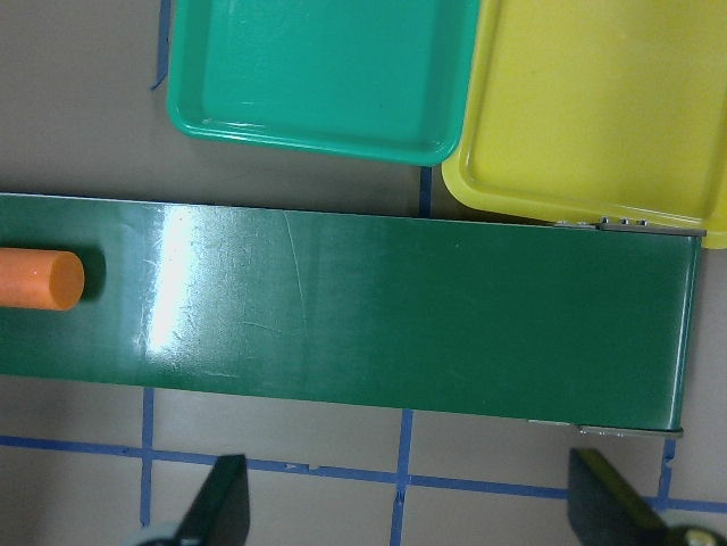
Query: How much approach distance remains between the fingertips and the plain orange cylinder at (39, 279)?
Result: 24 centimeters or so.
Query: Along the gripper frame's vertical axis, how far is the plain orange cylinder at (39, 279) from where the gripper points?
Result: It's 3 centimeters up.
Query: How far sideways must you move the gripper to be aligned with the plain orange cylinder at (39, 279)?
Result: From here, 26 centimeters left.
